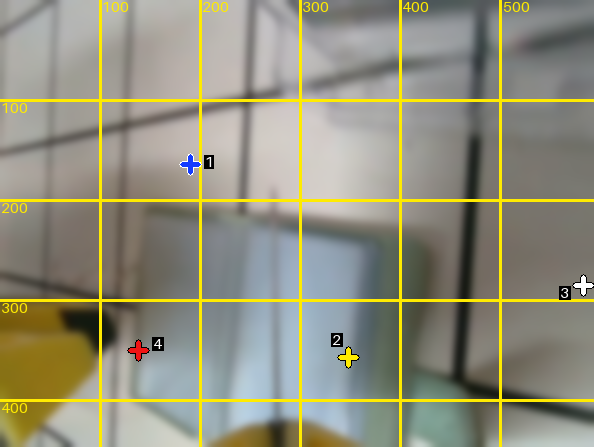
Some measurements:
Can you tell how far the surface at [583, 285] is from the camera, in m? 0.136 meters
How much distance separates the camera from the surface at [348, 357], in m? 0.174 meters
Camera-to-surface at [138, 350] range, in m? 0.257 meters
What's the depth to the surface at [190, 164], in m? 0.248 meters
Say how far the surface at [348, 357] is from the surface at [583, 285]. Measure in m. 0.074 meters
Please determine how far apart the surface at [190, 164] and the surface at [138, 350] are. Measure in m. 0.098 meters
